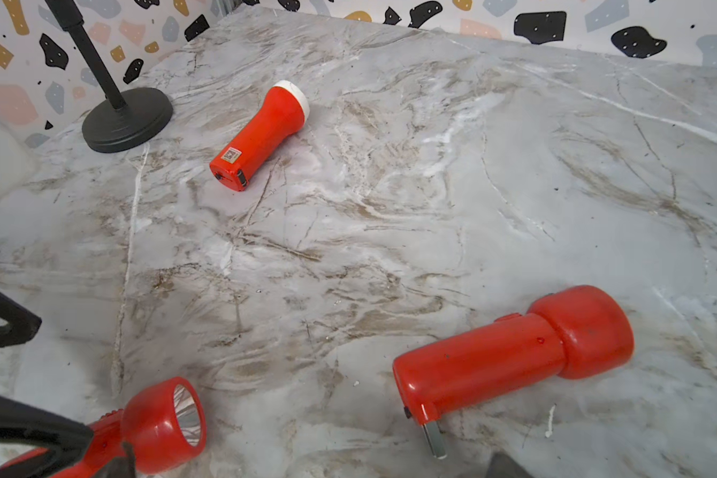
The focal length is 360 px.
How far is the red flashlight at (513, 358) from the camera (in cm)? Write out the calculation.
Real size ≈ 12.3 cm
Edges: (407, 414), (617, 304)
Apparent size = √((617 − 407)² + (414 − 304)²) = 237 px
Distance from the camera = focal length × real size / apparent size = 360 × 12.3 / 237 = 18.7 cm
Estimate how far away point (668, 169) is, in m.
0.290
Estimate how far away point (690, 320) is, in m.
0.222
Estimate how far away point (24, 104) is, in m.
0.517
